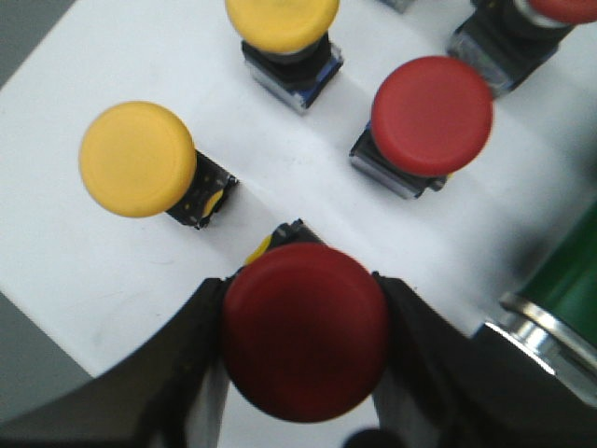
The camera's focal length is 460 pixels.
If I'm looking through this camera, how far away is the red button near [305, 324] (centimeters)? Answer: about 10.0 cm
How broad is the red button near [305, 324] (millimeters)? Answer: about 37 mm
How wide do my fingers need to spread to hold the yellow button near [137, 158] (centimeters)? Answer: about 3.8 cm
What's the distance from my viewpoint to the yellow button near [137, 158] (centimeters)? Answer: about 14.9 cm
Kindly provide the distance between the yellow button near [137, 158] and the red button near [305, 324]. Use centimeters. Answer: about 8.4 cm
